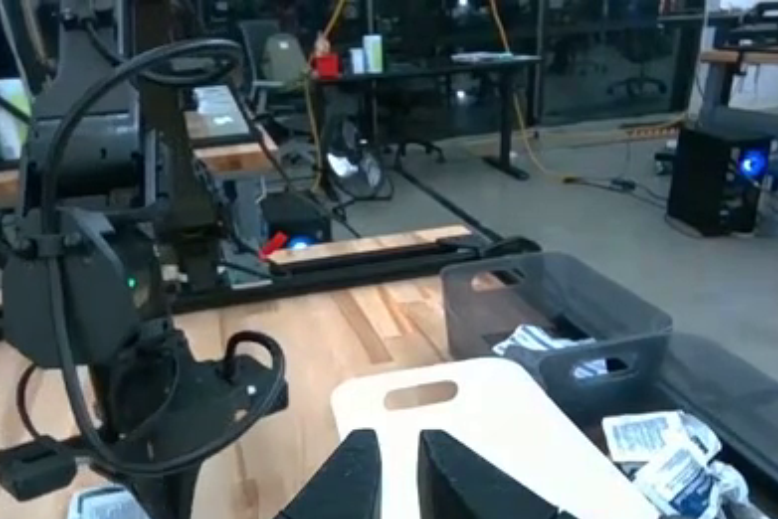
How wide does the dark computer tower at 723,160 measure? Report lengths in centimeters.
40.3 cm
